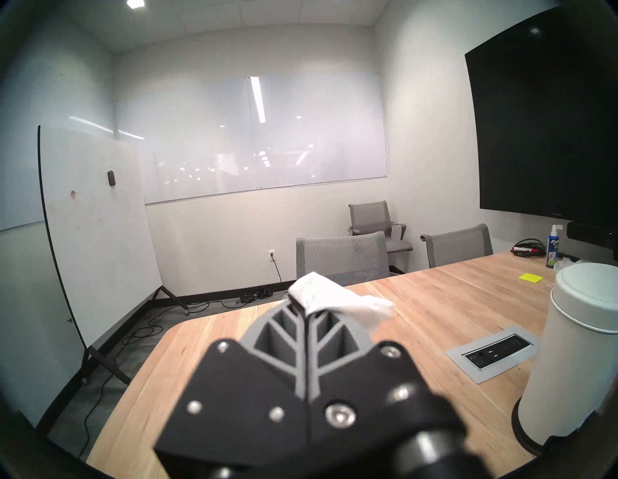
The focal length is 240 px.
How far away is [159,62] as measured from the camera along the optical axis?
2187mm

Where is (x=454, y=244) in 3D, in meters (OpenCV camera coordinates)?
(0.754, 0.033, 1.145)

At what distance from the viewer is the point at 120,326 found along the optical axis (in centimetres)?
203.7

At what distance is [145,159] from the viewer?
2.351 m

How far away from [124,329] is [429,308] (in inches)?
107.02

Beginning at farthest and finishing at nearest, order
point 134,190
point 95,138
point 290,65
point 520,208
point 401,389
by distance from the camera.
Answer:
point 290,65, point 134,190, point 95,138, point 520,208, point 401,389

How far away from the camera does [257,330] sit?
92 millimetres

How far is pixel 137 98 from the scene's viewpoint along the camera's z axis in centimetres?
222.4

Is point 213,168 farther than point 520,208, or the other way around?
point 213,168

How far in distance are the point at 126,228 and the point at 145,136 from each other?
1094 millimetres

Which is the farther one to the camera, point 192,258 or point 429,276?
point 192,258

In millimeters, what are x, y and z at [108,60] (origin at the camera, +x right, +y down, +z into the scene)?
(-2198, -1963, 1949)

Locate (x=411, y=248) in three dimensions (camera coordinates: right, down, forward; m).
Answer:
(1.045, 0.105, 2.298)

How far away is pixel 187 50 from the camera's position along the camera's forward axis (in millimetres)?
2208

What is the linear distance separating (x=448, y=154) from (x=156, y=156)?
2819 millimetres

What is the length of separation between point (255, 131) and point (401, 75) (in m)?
1.588

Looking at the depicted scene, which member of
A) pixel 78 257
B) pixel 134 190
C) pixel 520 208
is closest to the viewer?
pixel 520 208

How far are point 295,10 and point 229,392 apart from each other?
3.113 meters

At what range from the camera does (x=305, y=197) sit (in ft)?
8.653

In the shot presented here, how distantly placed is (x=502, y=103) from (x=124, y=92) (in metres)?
3.422

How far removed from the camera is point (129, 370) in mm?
1559

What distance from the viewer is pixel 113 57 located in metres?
2.029
